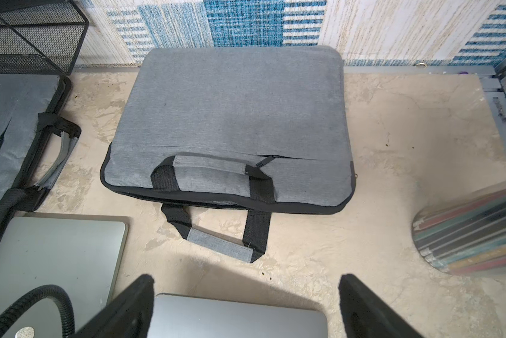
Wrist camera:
Before I do anything, I need to know how wide the grey laptop bag located at x=233, y=135 is. [centimetres]
About 40.7 cm
Not the pixel distance, the real one: how far is the grey laptop bag located at x=233, y=135 from the silver laptop located at x=66, y=253 (centimetres)?
About 31.7 cm
